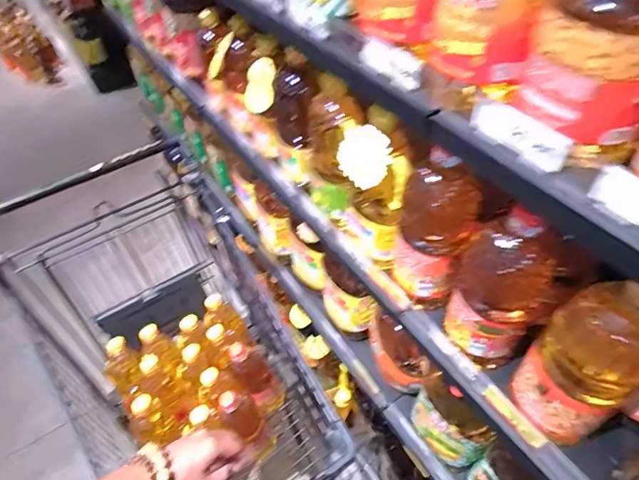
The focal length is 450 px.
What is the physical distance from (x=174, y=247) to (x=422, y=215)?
1.69 meters

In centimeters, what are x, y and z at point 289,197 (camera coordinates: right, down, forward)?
(-6.4, -9.1, 95.9)

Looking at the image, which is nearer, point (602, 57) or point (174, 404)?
point (602, 57)

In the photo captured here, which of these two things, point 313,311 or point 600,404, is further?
point 313,311

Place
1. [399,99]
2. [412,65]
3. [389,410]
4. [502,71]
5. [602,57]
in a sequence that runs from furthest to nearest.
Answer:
[389,410], [399,99], [412,65], [502,71], [602,57]

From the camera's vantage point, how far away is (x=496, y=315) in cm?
58.0

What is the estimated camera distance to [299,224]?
1.06 metres

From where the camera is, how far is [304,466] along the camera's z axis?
3.458 ft

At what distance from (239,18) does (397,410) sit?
0.93 metres

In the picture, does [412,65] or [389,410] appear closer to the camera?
[412,65]

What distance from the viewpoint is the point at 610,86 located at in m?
0.33

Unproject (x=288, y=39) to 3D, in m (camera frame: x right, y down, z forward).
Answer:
(-0.050, -0.324, 0.723)

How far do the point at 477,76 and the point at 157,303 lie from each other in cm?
96.4

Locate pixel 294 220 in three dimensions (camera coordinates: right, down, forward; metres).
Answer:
(-0.059, -0.047, 1.063)

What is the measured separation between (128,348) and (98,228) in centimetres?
30.1

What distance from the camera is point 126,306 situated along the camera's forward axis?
1097mm

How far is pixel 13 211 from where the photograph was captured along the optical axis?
998 millimetres

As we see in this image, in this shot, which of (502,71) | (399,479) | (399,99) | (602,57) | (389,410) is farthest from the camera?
(399,479)

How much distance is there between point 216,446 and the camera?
589mm

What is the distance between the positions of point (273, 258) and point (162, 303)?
1.140ft

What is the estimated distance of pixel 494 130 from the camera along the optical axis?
414mm

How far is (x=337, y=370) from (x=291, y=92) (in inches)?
30.24

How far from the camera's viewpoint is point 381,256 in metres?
0.77
